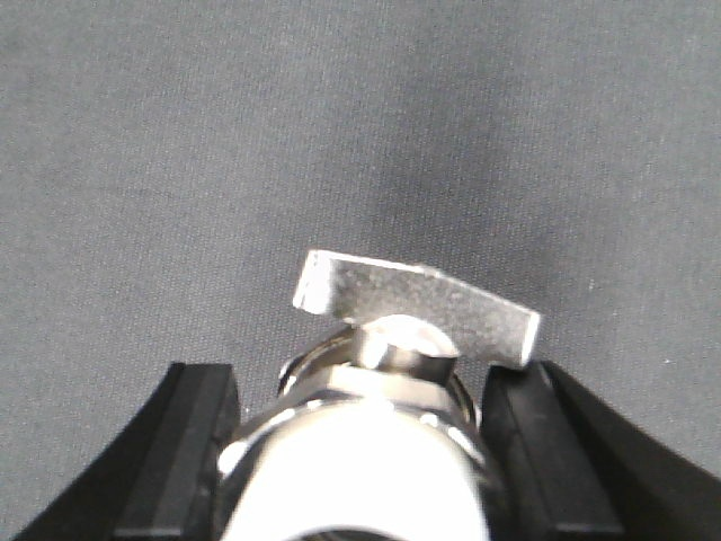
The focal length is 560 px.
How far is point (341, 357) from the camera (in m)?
0.104
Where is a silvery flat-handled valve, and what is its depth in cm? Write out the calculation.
Location: (364, 292)
Opposite edges: (302, 270), (529, 353)
Size in pixels = sqrt((529 - 302)**2 + (353 - 270)**2) = 242 px
Real size ~ 4.5 cm
Distance from the camera = focal length * real size / size in pixels = 560 * 4.5 / 242 = 10.4 cm
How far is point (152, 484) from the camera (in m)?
0.078
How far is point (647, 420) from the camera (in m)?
0.262
